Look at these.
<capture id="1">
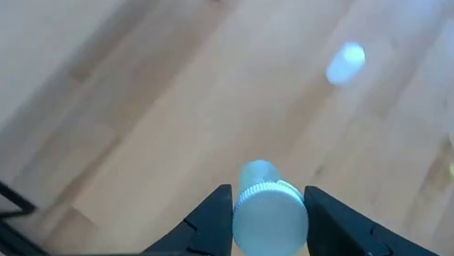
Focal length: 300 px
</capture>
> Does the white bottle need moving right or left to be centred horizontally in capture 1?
left
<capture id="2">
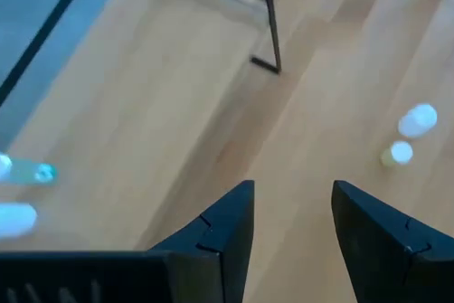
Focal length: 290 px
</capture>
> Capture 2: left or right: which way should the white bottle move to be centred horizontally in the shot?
left
